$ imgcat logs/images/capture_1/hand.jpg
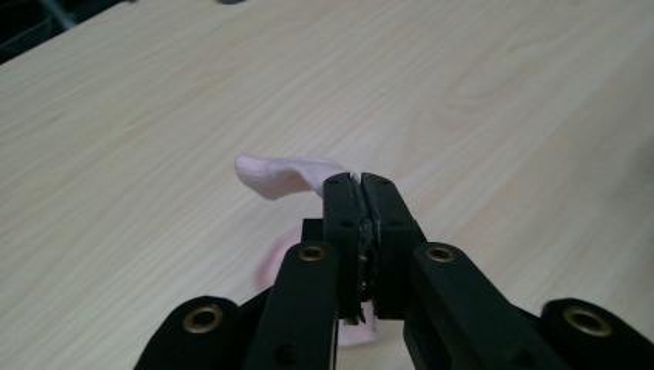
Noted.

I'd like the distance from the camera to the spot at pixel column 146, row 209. 0.242 m
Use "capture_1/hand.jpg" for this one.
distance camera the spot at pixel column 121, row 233 0.233 m
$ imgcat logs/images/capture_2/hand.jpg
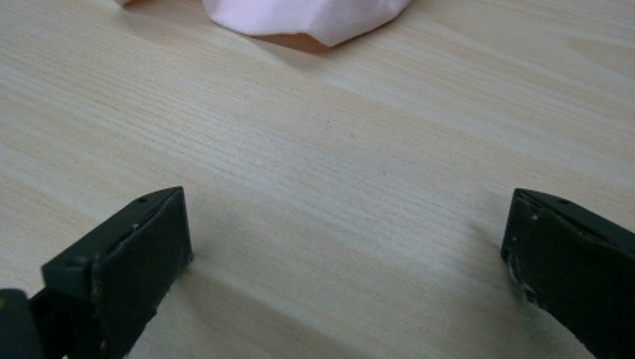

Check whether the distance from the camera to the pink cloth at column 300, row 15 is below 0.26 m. Yes
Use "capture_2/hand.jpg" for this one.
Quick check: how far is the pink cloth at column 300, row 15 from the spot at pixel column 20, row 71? 0.114 m
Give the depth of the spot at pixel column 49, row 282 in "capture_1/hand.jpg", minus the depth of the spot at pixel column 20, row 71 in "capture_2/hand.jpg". 0.090 m
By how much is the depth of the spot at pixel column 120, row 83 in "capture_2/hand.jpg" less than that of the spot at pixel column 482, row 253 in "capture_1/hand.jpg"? 0.078 m
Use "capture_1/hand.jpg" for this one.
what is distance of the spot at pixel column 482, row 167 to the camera 0.235 m
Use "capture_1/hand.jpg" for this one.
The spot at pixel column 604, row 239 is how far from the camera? 0.203 m
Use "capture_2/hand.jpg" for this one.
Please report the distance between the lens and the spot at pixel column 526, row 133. 0.115 m
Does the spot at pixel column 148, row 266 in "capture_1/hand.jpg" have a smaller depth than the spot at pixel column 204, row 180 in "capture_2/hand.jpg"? No
